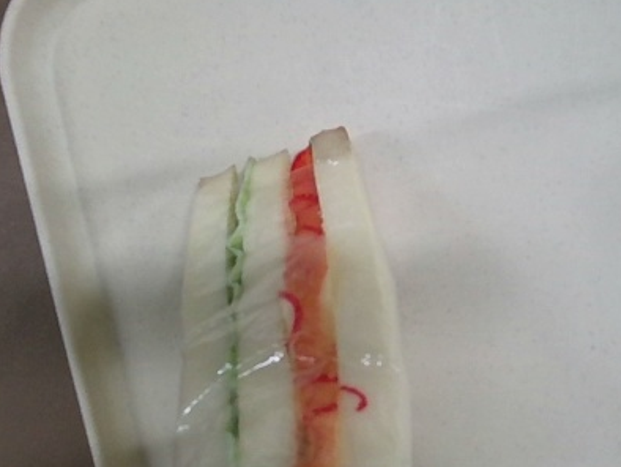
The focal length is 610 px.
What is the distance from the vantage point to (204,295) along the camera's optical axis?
0.504ft

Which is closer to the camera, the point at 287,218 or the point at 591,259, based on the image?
the point at 287,218

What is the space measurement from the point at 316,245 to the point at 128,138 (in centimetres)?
8.1

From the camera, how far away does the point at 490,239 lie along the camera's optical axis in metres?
0.192

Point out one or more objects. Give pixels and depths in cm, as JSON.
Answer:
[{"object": "wrapped sandwich", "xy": [293, 377], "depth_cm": 12.9}]

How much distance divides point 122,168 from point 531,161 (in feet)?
0.421

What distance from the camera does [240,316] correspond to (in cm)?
14.4

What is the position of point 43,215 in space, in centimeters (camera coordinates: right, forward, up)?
(-8.0, 19.0, 0.5)

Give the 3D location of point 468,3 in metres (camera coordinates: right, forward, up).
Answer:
(0.048, 0.189, 0.070)

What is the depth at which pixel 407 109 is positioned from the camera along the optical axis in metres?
0.192

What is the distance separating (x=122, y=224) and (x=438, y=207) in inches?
3.94

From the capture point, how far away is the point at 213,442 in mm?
126

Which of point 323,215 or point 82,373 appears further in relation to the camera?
point 82,373

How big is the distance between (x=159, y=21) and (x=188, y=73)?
0.056 ft

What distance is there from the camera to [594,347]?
0.192 metres

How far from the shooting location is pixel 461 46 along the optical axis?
19.0 cm

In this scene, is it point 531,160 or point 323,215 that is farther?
point 531,160

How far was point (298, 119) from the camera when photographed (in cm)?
19.4
